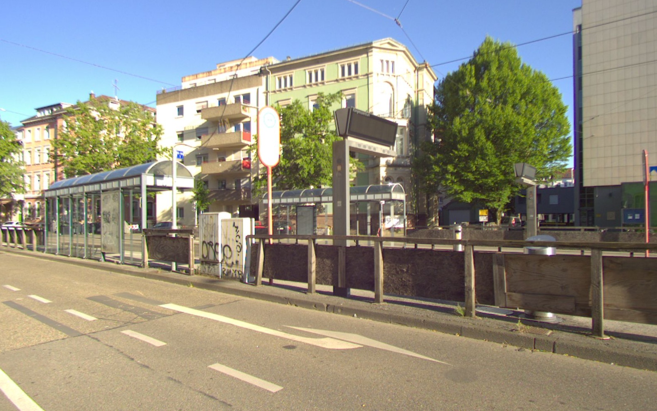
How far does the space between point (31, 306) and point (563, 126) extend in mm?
33970

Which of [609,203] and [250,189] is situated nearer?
[609,203]

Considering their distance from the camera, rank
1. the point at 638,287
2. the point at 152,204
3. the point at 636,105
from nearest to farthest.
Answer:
the point at 638,287
the point at 636,105
the point at 152,204

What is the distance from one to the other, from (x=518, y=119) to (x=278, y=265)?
25.3 meters

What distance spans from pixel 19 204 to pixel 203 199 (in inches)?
1586

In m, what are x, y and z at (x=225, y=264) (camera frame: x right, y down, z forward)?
(-2.25, 1.26, 8.98)

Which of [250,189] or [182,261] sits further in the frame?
[250,189]

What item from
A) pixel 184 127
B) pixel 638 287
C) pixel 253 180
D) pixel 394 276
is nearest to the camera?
pixel 638 287

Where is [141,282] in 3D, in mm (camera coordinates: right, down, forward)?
(-4380, 1753, 9529)

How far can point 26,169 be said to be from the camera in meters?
59.2

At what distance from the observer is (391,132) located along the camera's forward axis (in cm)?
825

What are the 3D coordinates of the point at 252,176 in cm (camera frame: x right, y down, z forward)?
(-758, -279, 4114)

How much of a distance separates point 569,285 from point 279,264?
4.87 m

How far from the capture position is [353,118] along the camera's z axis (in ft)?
24.1

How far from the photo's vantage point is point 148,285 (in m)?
9.15

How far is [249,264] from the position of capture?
8.72m

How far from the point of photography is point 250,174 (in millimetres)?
41218

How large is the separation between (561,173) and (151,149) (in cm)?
4303

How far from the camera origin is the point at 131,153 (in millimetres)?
43757

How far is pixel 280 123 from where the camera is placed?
8629 millimetres

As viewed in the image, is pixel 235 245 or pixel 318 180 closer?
pixel 235 245

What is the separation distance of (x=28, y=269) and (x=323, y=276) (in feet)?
34.9

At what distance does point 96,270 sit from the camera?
11808mm
